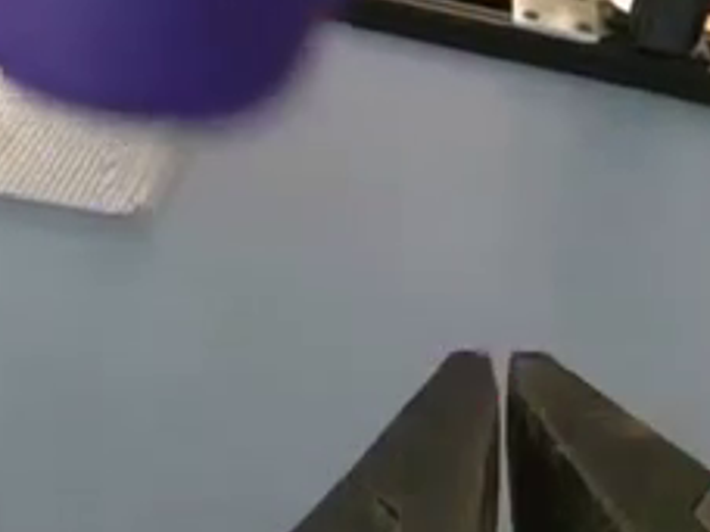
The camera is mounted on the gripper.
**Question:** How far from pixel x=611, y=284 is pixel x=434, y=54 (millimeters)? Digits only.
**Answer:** 203

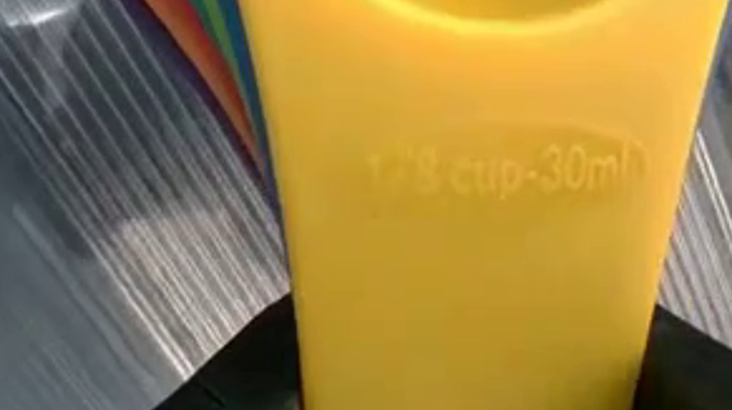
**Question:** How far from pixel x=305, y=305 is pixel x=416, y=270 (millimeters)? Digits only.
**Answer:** 10

